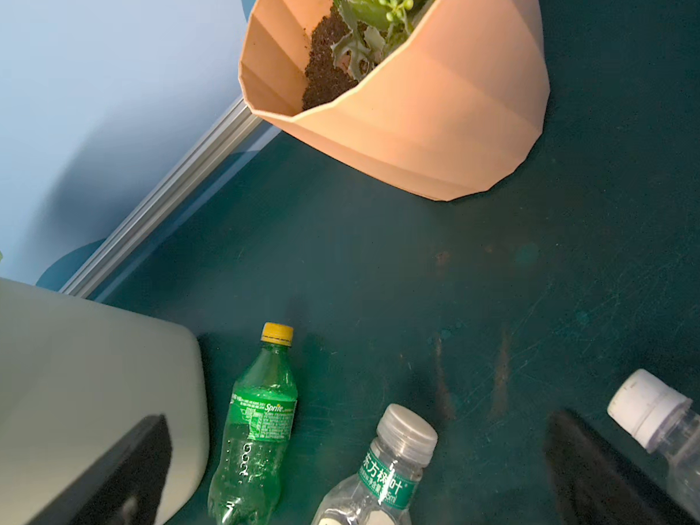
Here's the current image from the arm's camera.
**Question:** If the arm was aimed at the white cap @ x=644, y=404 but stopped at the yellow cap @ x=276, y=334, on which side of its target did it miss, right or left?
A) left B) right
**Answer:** A

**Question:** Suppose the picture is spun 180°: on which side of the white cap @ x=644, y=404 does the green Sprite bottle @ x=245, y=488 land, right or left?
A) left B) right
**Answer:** B

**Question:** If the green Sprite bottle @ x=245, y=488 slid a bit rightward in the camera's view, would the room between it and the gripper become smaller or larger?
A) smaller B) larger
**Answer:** A

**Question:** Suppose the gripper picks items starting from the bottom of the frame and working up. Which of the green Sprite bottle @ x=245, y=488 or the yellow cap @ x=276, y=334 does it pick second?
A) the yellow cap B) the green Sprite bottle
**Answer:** A

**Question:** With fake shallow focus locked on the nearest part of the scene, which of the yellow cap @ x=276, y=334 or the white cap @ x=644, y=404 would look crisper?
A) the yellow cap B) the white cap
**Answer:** B

